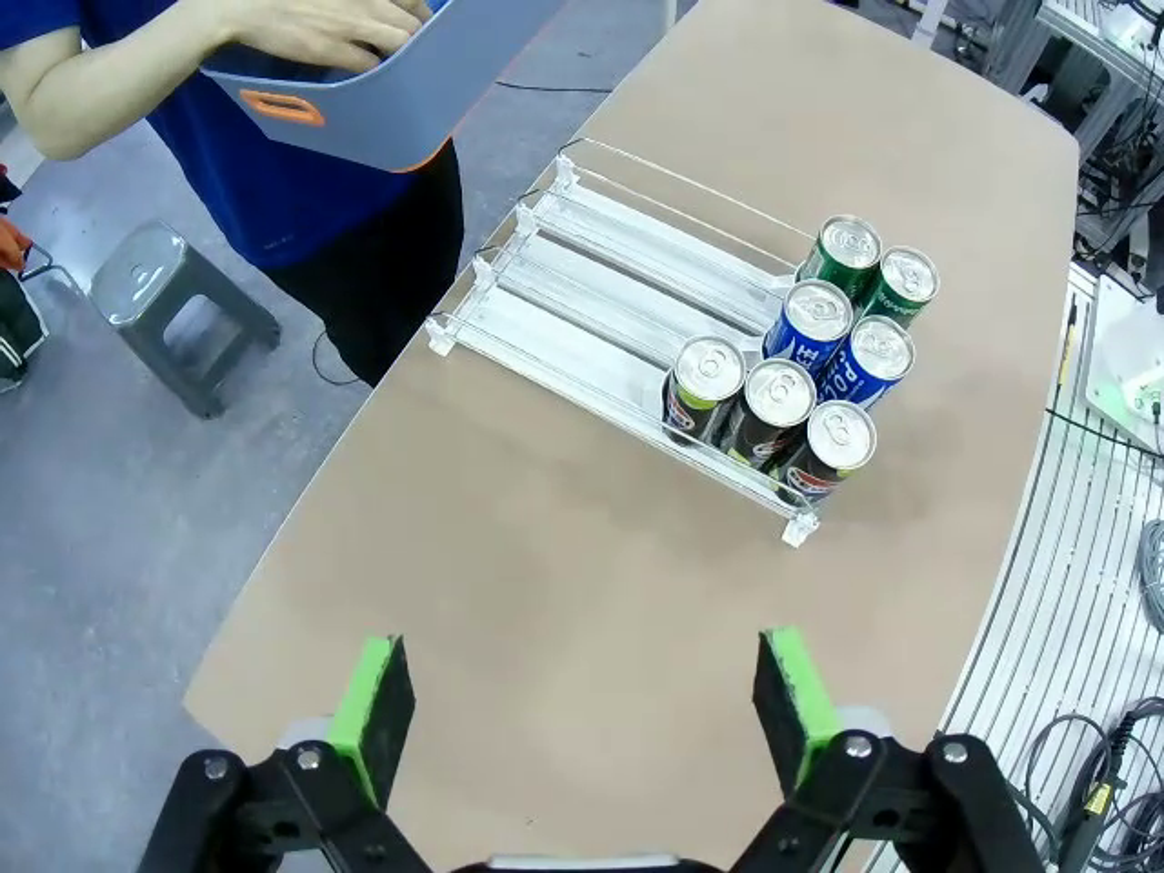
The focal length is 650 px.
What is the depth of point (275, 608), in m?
0.521
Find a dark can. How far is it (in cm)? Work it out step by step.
Location: (777, 399)
Edge pixels: (739, 398), (800, 428)
Apparent size = sqrt((800 - 739)^2 + (428 - 398)^2) = 68 px
Actual size ≈ 4.7 cm
Distance = focal length * actual size / apparent size = 650 * 4.7 / 68 = 44.9 cm
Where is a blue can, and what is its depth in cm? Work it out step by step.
Location: (813, 322)
Edge pixels: (782, 312), (839, 341)
Apparent size = sqrt((839 - 782)^2 + (341 - 312)^2) = 64 px
Actual size ≈ 4.6 cm
Distance = focal length * actual size / apparent size = 650 * 4.6 / 64 = 46.7 cm
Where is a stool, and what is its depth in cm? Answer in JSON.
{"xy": [155, 271], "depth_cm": 119.3}
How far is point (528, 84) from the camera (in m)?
1.885
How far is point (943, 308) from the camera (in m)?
0.603
